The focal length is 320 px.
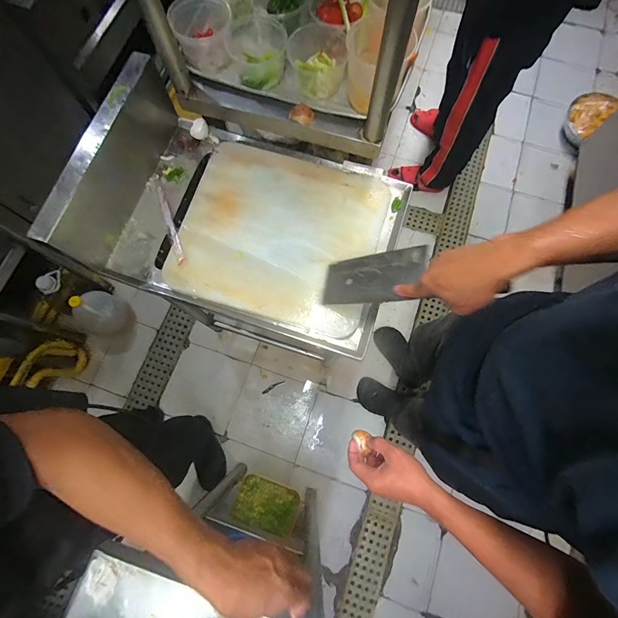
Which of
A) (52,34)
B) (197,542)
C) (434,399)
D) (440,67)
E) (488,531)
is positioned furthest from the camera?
(440,67)

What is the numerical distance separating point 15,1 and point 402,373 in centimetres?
173.2

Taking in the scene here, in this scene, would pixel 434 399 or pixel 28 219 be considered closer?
pixel 434 399

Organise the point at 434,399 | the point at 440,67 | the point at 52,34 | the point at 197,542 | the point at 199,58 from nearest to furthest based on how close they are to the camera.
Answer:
the point at 197,542
the point at 434,399
the point at 199,58
the point at 52,34
the point at 440,67

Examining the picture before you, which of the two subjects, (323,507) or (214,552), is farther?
(323,507)

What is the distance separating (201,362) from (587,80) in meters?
2.433

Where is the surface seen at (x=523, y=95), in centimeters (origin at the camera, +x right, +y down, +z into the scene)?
(108.2, -108.0, 164.1)

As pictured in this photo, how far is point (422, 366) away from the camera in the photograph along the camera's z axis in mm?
1012

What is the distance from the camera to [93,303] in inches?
45.91

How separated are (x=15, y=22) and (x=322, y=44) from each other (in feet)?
3.256

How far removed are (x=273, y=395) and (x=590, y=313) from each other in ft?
3.783

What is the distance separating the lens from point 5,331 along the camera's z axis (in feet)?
3.225

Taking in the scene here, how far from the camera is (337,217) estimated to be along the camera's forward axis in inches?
26.01

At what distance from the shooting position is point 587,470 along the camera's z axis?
9.62 inches

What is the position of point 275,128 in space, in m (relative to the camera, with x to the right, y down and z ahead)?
(-0.067, -0.360, 0.648)

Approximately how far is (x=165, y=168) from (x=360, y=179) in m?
0.419

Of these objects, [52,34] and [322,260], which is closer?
[322,260]

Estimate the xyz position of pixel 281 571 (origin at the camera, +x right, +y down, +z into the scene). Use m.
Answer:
(-0.032, 0.305, 0.377)

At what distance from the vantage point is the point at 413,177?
4.796ft

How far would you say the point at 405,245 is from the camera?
55.87 inches

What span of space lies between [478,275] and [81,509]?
1.564ft

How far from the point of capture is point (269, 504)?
104.3 cm

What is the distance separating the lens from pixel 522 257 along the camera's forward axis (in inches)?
13.40
